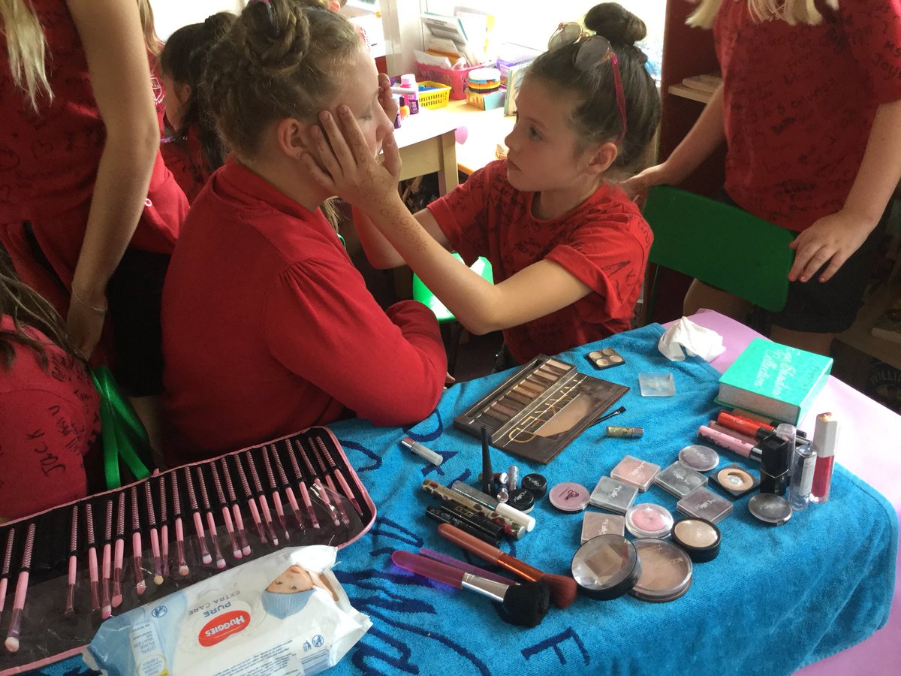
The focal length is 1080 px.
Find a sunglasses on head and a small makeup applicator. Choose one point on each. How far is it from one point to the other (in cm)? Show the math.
Sunglasses on head: at (591, 58), depth ≈ 122.7 cm
Small makeup applicator: at (510, 596), depth ≈ 92.0 cm
Difference in the image plane ≈ 55.0 cm
Depth difference = 122.7 - 92.0 = 30.7 cm
Total distance = √(difference in the image plane² + depth difference²) = √(55.0² + 30.7²) = 63.0 cm
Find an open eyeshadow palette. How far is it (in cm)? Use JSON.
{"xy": [540, 408], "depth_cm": 114.5}
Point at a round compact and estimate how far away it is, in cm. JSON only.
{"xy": [607, 567], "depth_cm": 95.0}
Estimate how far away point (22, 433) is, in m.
1.00
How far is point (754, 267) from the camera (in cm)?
143.2
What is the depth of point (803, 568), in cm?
96.3
